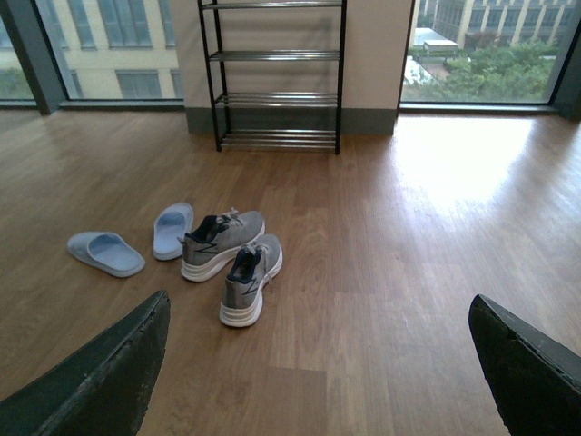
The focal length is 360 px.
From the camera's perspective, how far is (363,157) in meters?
1.411

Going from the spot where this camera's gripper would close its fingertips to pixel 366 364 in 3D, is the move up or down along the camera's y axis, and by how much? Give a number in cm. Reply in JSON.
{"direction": "down", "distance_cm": 23.1}

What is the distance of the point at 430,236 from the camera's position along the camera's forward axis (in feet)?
3.146

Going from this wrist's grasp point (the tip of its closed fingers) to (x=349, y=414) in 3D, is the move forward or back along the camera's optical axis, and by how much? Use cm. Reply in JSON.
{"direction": "forward", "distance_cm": 46.8}

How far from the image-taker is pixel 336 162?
1378mm

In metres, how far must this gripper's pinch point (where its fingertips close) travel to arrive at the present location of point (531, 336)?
0.050

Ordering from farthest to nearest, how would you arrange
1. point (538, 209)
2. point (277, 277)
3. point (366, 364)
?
1. point (538, 209)
2. point (277, 277)
3. point (366, 364)

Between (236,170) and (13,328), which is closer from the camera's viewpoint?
(13,328)

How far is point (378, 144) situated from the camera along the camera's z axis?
60.01 inches

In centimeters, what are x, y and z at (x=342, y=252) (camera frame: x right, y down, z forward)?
(12.9, 7.4, 90.0)

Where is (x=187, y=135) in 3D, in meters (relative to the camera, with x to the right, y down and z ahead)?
(-0.468, -0.392, 1.636)

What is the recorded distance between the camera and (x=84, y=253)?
88.8cm

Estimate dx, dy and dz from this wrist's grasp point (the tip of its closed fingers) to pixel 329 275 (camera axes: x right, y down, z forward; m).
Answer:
(0.080, 0.100, 0.728)

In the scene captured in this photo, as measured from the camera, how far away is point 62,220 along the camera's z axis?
3.404ft

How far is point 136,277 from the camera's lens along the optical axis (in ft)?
2.772

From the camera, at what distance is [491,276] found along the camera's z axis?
2.702 ft

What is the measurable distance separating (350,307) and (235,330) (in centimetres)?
23.9

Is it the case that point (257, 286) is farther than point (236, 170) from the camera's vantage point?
No

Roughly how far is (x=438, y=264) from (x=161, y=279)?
25.80 inches

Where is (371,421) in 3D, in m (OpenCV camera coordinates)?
(0.126, 0.311, 0.559)

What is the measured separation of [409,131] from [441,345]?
4.018 ft

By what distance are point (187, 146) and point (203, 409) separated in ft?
3.850

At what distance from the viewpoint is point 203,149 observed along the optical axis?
4.914 feet

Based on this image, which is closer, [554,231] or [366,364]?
[366,364]

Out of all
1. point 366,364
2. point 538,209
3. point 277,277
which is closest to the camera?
point 366,364

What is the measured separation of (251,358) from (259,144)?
1.045m

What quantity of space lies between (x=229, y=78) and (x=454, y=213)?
1089mm
